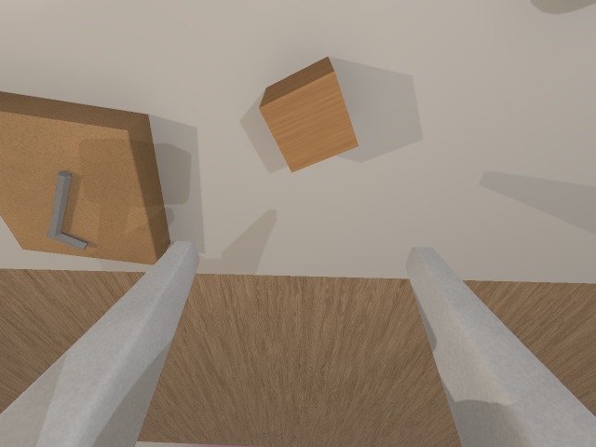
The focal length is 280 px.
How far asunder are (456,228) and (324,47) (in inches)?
8.72

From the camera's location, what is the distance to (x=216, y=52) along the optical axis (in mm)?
195

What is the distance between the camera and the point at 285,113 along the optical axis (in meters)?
0.173

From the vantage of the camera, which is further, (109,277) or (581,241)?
(109,277)

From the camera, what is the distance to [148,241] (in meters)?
0.262

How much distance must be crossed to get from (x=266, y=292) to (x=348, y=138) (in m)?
1.426

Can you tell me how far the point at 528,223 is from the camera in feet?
0.963

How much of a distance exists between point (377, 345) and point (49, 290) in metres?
2.019

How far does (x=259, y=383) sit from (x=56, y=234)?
96.63 inches

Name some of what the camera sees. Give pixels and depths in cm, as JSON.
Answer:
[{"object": "block", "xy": [308, 115], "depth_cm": 17.5}, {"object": "hex key", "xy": [60, 213], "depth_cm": 23.2}, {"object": "box", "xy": [52, 142], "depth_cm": 19.9}]

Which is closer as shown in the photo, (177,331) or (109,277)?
(109,277)

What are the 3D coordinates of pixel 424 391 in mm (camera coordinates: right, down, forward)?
(1041, 1399, 2361)

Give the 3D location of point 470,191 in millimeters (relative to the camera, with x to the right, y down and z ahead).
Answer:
(162, -31, 268)

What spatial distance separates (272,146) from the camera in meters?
0.240

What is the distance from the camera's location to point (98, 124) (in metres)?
0.194

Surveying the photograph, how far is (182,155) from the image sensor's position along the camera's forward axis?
244 mm

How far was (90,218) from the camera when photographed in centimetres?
24.4

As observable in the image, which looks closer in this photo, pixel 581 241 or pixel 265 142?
pixel 265 142
